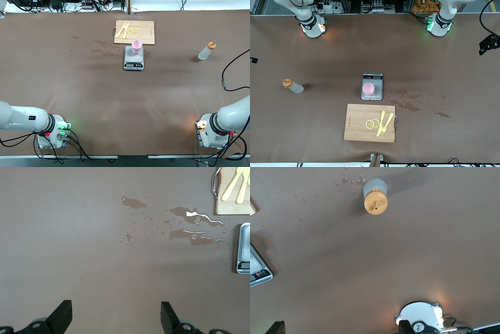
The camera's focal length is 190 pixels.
Would the gripper still be short of the bottle at <375, 197> after advancing 100 mm in the direction it points? Format: JSON
=> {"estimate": true}
how far should the hand go to the side and up or down to be in front of the bottle at <375, 197>
(in mm) Format: JSON Positive means left and up.
=> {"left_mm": -58, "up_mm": 150}
